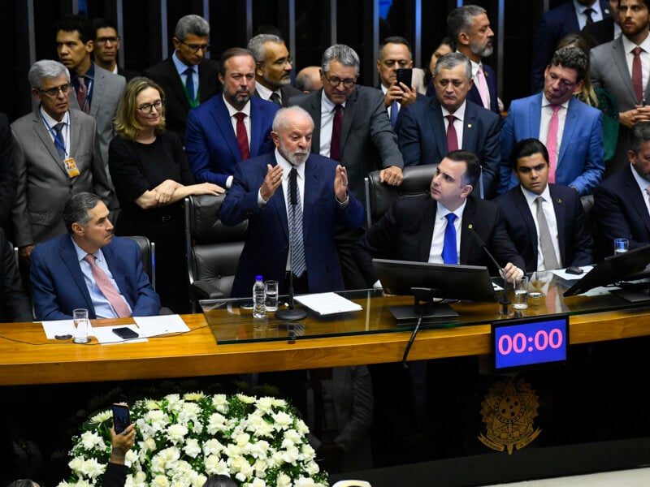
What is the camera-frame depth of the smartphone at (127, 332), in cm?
784.8
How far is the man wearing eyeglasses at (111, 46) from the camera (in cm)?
1290.6
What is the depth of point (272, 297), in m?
8.094
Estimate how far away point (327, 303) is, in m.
8.250
